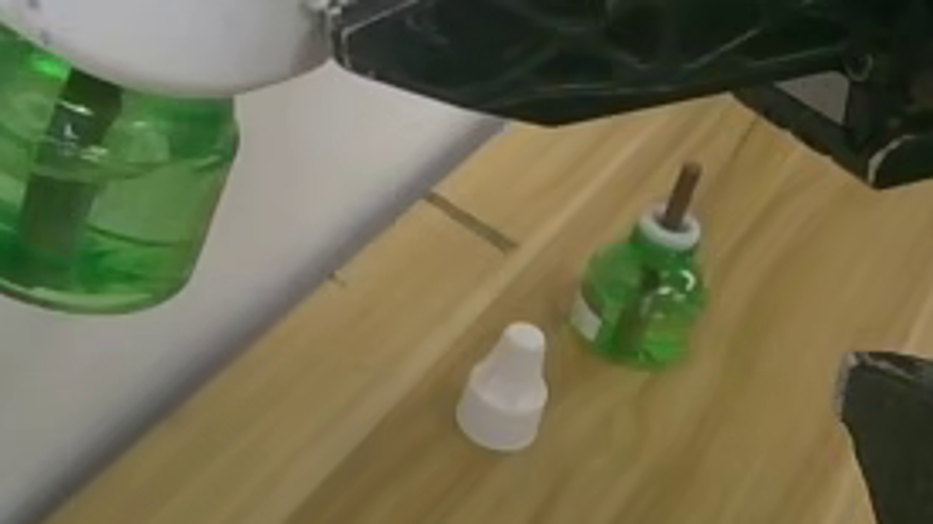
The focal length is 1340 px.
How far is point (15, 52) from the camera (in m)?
0.17
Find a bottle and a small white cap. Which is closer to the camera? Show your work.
Bottle: pixel (65, 187), depth ≈ 17.4 cm
Small white cap: pixel (501, 407), depth ≈ 43.1 cm
Depths: 17.4 < 43.1
Answer: bottle
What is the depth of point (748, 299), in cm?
51.5
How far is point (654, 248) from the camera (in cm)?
46.5
